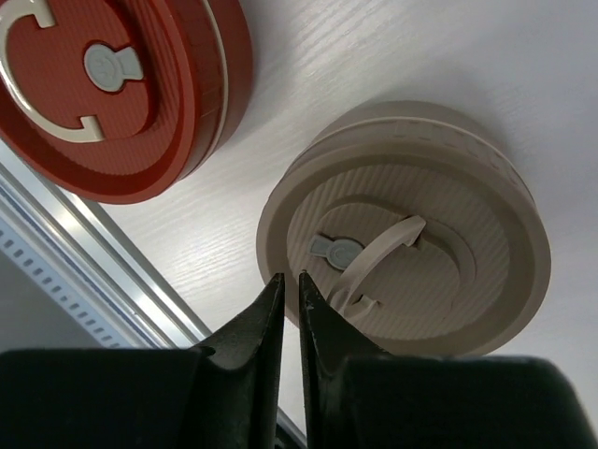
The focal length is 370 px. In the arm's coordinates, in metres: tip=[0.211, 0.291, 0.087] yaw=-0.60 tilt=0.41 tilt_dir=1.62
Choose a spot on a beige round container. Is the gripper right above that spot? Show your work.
Beige round container: at (405, 212)
Where the gripper would land: (298, 258)
Error right in the image ≈ 0.041 m
Error up in the image ≈ 0.028 m
Image right, in the arm's axes = (cos(yaw), sin(yaw)) = (cos(-0.60), sin(-0.60)) = (0.825, -0.565)
Image up, in the arm's axes = (-sin(yaw), cos(yaw)) = (0.565, 0.825)
Move = error right * image right + error up * image up = 0.041 * (0.825, -0.565) + 0.028 * (0.565, 0.825) = (0.050, 0.000) m
Goal = tip + move = (0.211, 0.291) + (0.050, 0.000) = (0.261, 0.291) m
Length of the move = sqrt(0.050^2 + 0.000^2) = 0.050 m
Lined up (within 0.02 m)? 0.050 >= 0.02, so no
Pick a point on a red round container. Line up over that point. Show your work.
Red round container: at (123, 93)
Where the gripper would land: (298, 258)
Error right in the image ≈ -0.069 m
Error up in the image ≈ 0.065 m
Image right, in the arm's axes = (cos(yaw), sin(yaw)) = (cos(-0.60), sin(-0.60)) = (0.825, -0.565)
Image up, in the arm's axes = (-sin(yaw), cos(yaw)) = (0.565, 0.825)
Move = error right * image right + error up * image up = -0.069 * (0.825, -0.565) + 0.065 * (0.565, 0.825) = (-0.020, 0.093) m
Goal = tip + move = (0.211, 0.291) + (-0.020, 0.093) = (0.191, 0.384) m
Length of the move = sqrt((-0.020)^2 + 0.093^2) = 0.095 m
Lined up to begin with (within 0.02 m)? 0.095 >= 0.02, so no
